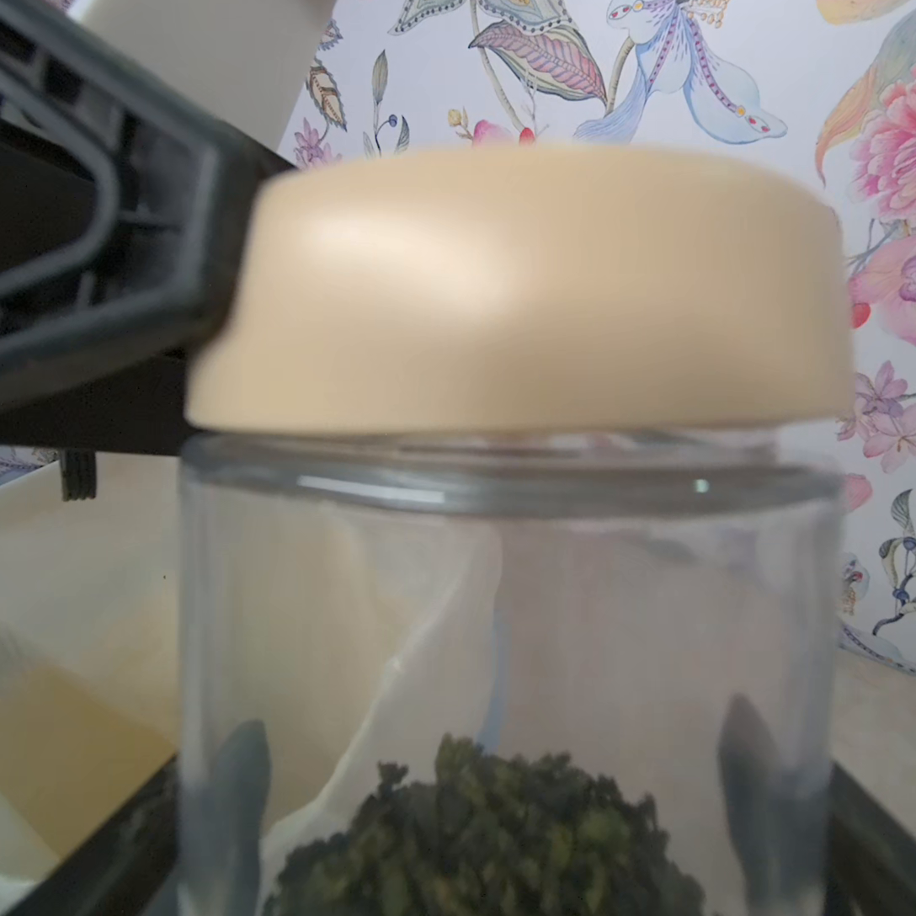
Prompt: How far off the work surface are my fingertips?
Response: 15.1 inches.

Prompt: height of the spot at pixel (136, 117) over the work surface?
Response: 18.5 inches.

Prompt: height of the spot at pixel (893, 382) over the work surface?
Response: 11.1 inches.

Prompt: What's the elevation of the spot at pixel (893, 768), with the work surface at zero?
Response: 0.0 inches.

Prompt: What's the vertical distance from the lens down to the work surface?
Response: 18.6 inches.

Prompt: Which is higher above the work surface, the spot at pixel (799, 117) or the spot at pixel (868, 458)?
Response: The spot at pixel (799, 117).

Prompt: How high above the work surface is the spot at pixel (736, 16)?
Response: 21.4 inches.

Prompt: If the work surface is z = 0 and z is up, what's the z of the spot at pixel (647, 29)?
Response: 21.1 inches.

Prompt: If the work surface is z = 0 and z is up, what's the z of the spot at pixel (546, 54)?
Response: 20.4 inches.

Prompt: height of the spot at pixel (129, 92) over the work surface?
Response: 18.6 inches.

